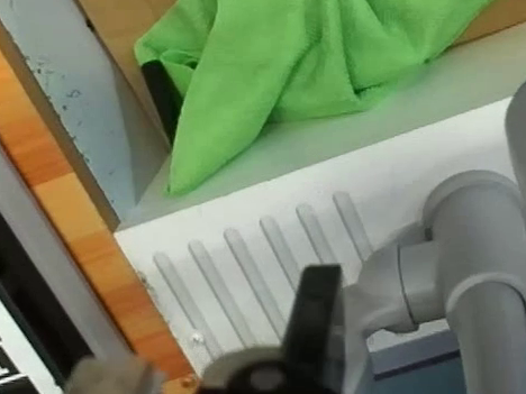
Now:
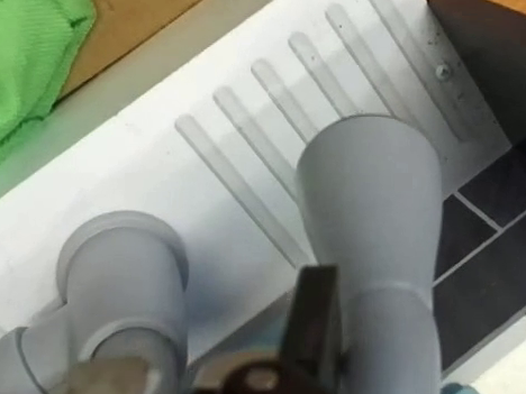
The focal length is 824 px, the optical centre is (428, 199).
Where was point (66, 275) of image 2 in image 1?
[435, 213]
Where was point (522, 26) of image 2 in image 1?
out of view
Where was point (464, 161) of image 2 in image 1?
out of view
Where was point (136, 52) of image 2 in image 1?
out of view
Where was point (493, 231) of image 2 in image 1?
out of view
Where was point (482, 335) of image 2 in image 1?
out of view
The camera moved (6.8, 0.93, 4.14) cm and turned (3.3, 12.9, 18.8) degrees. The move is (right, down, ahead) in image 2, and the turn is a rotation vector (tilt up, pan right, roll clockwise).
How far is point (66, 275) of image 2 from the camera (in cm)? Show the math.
Match in image 1: (435, 213)
Lens distortion: small
Corrected for the turn = (435, 213) rotated by (-3.3, -12.9, -18.8) degrees = (262, 289)
Parallax in x = 262 - 66 = 196 px
Pixels from centre = 262 - 428 = -166 px
Depth = (focal length * move right - pixels from centre * move ahead) / parallax = (824 * 6.8 - (-166) * 4.14) / 196 = (5603.2 - (-687.24)) / 196 = 6290.44 / 196 = 32.1 cm
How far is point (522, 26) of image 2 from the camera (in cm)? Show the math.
Match in image 1: out of view, so can't triangulate
Estimated depth ≈ 27.7 cm
